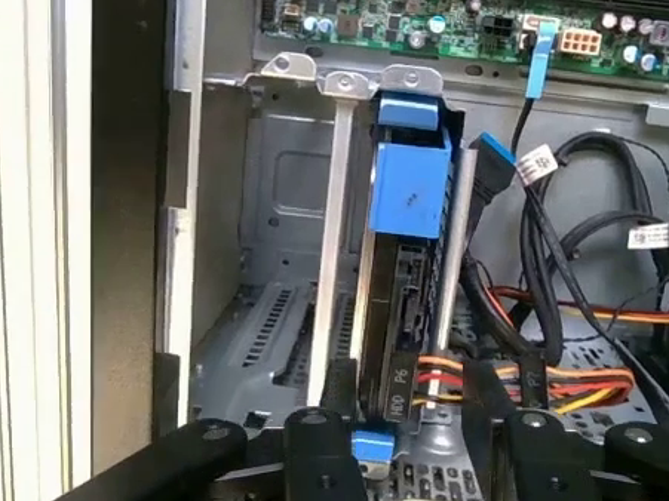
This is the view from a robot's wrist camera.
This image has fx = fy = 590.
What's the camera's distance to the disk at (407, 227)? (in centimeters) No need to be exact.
Roughly 17cm

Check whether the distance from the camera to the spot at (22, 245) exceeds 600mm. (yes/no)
No

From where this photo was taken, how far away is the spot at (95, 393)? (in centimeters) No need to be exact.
Roughly 18cm

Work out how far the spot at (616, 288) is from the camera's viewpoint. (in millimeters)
Roughly 330mm

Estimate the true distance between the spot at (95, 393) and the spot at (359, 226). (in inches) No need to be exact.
Roughly 4in

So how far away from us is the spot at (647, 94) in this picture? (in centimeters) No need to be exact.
Roughly 30cm

